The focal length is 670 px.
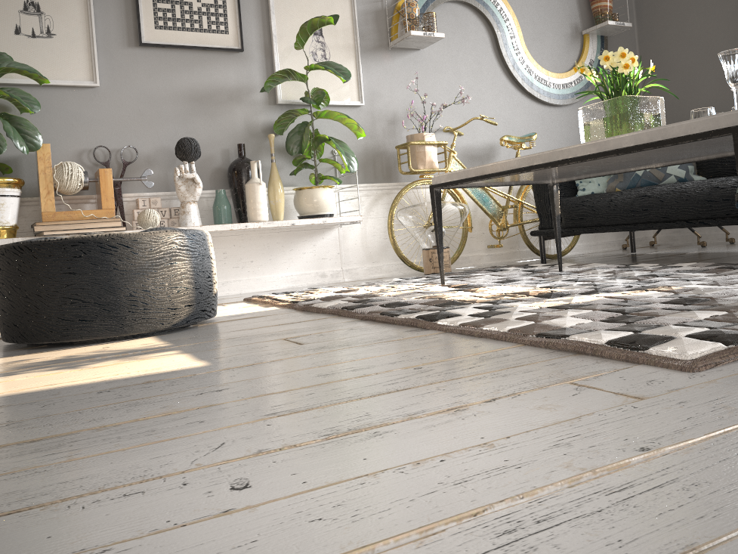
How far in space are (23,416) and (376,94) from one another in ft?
11.2

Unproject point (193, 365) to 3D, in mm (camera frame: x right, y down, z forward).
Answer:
(-403, 202, 1557)

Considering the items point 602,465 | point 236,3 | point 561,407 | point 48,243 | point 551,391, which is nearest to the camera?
point 602,465

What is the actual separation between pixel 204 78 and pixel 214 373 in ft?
8.88

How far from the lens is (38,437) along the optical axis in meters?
1.03

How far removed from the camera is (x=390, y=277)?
416 centimetres

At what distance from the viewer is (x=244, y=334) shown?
6.66 ft

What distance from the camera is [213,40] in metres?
3.72

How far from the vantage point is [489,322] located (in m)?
1.70

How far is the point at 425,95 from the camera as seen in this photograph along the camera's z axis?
420 centimetres

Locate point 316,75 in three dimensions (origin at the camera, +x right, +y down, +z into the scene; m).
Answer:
(-0.32, -1.23, 4.02)

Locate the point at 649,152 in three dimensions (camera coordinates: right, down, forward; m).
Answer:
(0.89, -0.40, 2.10)

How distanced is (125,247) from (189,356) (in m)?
0.58

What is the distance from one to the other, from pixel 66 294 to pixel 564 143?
12.9 ft

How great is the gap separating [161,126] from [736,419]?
336cm

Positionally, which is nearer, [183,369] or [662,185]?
[183,369]

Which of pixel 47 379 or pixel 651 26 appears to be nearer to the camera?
pixel 47 379

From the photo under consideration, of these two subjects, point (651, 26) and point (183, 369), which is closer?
point (183, 369)

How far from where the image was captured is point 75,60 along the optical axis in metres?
3.39

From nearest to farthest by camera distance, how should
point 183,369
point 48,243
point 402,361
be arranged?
point 402,361
point 183,369
point 48,243

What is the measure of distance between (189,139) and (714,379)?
299 cm

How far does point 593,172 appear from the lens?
2.84 m

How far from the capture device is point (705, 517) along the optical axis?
59 centimetres
